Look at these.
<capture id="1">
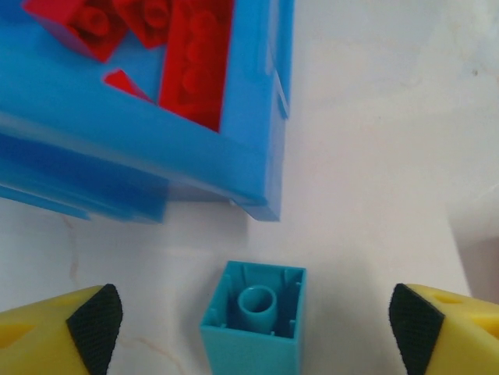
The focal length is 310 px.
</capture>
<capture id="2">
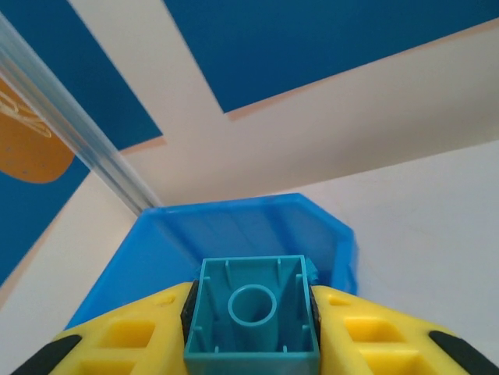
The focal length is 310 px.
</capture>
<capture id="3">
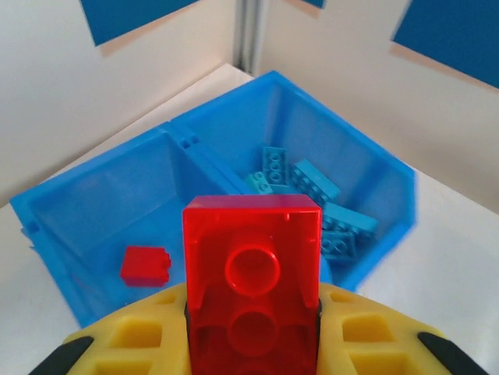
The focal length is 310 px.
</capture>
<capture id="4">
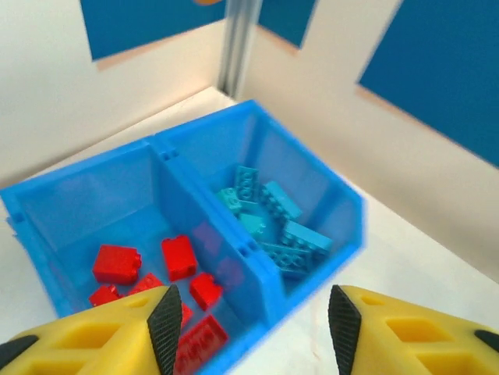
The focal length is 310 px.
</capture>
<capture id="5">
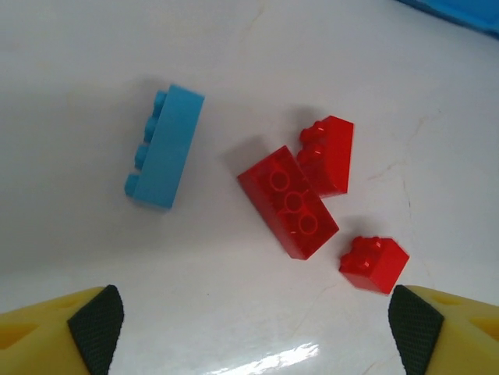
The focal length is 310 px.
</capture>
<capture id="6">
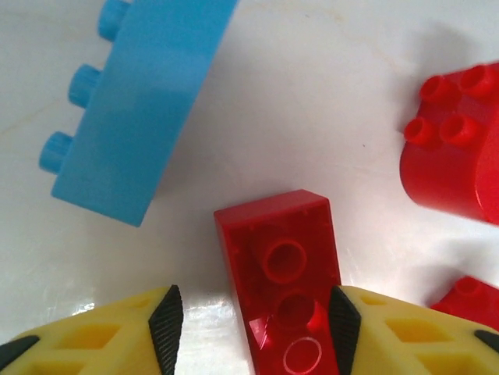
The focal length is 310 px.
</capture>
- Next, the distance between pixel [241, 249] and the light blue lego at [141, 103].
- ~5 centimeters
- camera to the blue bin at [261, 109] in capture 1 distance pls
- ~9 centimeters
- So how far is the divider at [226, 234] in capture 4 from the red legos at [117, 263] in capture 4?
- ~13 centimeters
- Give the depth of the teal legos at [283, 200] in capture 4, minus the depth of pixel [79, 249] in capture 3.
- 10 centimeters
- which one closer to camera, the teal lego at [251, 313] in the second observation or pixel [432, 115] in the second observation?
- the teal lego at [251, 313] in the second observation
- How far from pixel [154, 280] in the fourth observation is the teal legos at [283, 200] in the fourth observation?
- ~19 centimeters
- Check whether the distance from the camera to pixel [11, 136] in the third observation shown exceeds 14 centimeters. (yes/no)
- yes
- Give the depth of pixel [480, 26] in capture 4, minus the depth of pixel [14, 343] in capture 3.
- 7 centimeters
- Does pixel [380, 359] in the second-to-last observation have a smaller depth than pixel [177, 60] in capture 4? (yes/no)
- yes
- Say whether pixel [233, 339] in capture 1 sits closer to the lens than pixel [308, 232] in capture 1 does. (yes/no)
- yes
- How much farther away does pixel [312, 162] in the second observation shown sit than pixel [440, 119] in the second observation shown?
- ~8 centimeters
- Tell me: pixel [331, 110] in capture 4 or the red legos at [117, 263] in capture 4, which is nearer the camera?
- the red legos at [117, 263] in capture 4
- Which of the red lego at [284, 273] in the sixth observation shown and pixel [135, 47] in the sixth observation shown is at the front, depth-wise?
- pixel [135, 47] in the sixth observation shown
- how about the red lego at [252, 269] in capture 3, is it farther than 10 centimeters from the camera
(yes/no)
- no
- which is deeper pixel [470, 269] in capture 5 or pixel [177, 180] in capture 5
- pixel [470, 269] in capture 5
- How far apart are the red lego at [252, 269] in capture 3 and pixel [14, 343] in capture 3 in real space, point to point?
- ~33 centimeters
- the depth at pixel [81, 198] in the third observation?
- ~28 centimeters
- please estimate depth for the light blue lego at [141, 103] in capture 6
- ~6 centimeters
